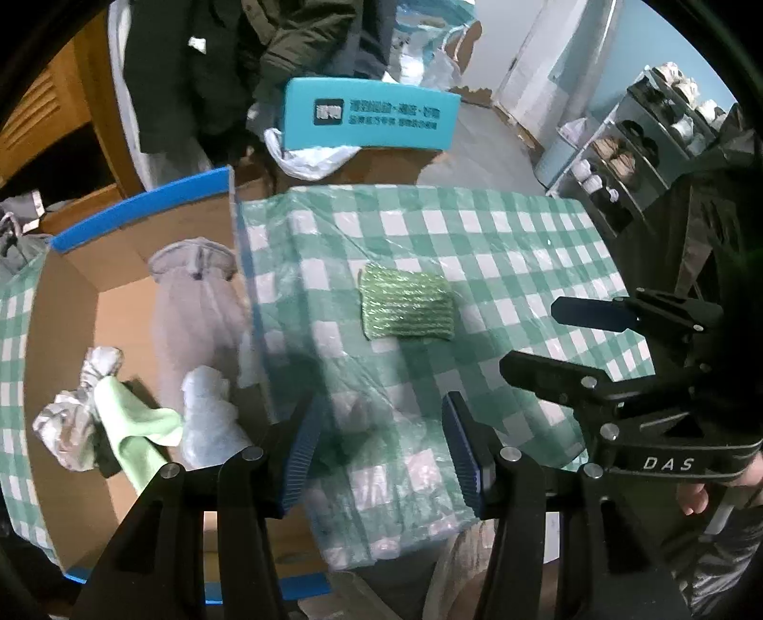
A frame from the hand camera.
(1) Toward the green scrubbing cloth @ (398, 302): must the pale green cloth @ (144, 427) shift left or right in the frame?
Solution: Right.
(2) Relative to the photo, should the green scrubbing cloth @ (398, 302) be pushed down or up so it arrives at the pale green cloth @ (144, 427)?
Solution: Down.
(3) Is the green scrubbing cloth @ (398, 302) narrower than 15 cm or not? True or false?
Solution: True.
